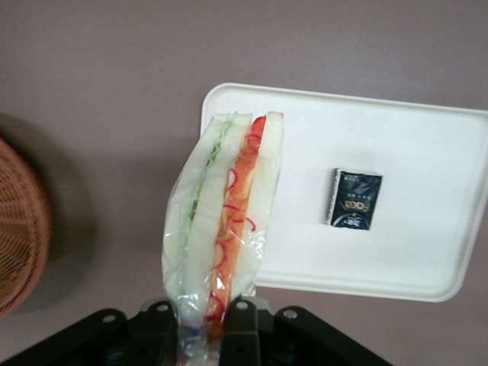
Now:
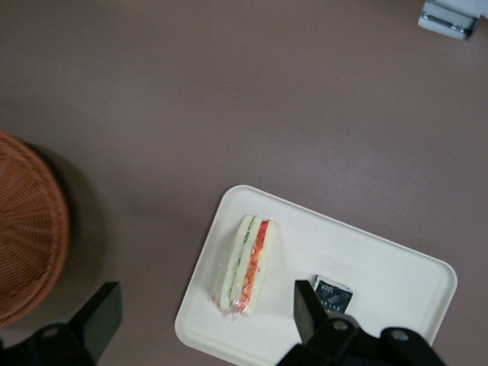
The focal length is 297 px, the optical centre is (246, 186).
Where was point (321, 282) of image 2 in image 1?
[343, 173]
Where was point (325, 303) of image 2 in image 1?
[352, 195]
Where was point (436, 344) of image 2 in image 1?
[487, 209]
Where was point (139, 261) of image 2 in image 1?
[134, 207]
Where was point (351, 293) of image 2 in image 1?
[380, 177]
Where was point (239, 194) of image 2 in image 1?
[222, 96]
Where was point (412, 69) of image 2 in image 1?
out of view
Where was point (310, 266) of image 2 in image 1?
[326, 160]
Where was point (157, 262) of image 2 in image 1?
[153, 203]
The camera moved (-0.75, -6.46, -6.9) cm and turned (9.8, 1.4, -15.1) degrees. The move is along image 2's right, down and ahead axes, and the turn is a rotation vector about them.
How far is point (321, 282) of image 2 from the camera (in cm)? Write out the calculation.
In image 1: (343, 173)
Lens distortion: small
Without the rotation = (343, 173) rotated by (-9.8, -1.4, 15.1) degrees = (330, 248)
Disparity in y = 248 - 282 = -34 px
Pixels from centre = 248 - 186 = 62 px
Depth = (focal length * move down - pixels from centre * move ahead) / disparity = (297 * (-6.46) - 62 * (-6.9)) / (-34) = (-1918.62 - (-427.8)) / (-34) = -1490.82 / (-34) = 43.8 cm
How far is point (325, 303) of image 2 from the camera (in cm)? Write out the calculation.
In image 1: (352, 195)
Lens distortion: small
Without the rotation = (352, 195) rotated by (-9.8, -1.4, 15.1) degrees = (334, 273)
Disparity in y = 273 - 303 = -30 px
Pixels from centre = 273 - 186 = 87 px
Depth = (focal length * move down - pixels from centre * move ahead) / disparity = (297 * (-6.46) - 87 * (-6.9)) / (-30) = (-1918.62 - (-600.3)) / (-30) = -1318.32 / (-30) = 43.9 cm
